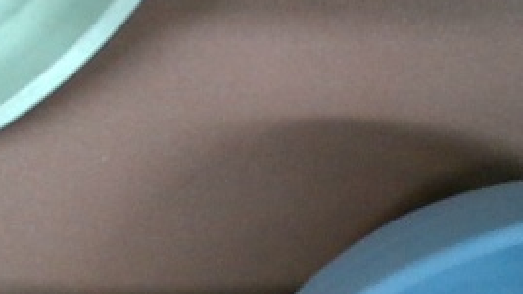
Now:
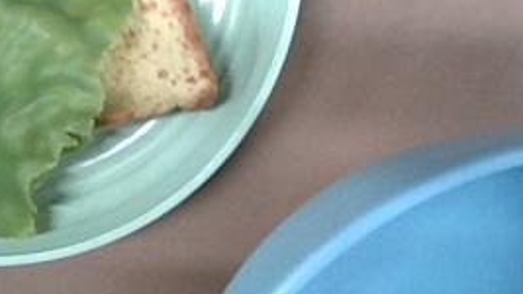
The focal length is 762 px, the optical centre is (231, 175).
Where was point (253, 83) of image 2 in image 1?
out of view
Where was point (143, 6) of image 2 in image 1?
out of view
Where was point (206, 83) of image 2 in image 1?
out of view
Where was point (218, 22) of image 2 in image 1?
out of view
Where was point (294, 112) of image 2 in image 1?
out of view
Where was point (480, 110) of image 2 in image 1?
out of view
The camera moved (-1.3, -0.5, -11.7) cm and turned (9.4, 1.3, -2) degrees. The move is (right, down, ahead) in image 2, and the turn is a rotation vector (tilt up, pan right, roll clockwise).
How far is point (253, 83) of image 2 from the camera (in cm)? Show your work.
Same point in image 1: out of view, so can't triangulate
Estimated depth ~ 24.0 cm
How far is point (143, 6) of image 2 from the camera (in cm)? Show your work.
Same point in image 1: out of view, so can't triangulate
Estimated depth ~ 23.3 cm
